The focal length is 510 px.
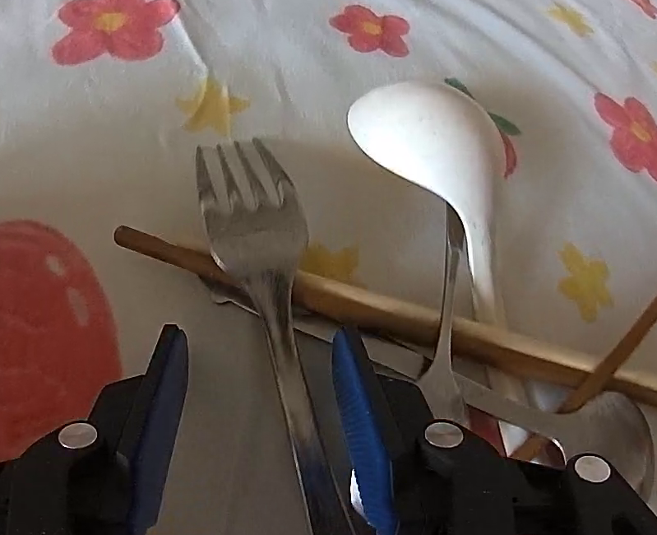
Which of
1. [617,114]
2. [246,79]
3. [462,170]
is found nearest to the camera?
[462,170]

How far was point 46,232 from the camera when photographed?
0.134 meters

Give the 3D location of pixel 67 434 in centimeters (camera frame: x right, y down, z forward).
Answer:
(-4.4, 3.0, 7.7)

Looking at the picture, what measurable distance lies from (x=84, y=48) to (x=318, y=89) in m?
0.094

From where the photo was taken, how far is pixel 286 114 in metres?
0.168

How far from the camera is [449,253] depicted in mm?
150

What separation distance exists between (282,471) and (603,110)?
20.5 centimetres

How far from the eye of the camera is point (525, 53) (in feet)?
0.696

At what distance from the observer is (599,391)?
134 millimetres

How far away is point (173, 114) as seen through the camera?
160 mm

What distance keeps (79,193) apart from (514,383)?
5.62 inches

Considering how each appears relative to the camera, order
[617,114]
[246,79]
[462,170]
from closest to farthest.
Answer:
[462,170] < [246,79] < [617,114]

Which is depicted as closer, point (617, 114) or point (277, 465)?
point (277, 465)

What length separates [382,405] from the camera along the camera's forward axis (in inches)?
3.70

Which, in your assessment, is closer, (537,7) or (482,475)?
(482,475)

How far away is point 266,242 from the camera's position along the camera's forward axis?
0.429 feet

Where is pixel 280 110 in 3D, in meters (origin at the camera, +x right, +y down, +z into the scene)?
(-0.016, -0.054, 0.169)

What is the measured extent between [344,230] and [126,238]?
0.065 metres

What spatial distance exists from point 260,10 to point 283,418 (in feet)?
0.532

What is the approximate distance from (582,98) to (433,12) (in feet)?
0.267

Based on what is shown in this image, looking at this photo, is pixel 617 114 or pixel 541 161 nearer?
pixel 541 161

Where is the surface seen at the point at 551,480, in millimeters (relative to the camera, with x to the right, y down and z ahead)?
(39, 37, 77)

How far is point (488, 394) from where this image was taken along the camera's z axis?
0.131 m
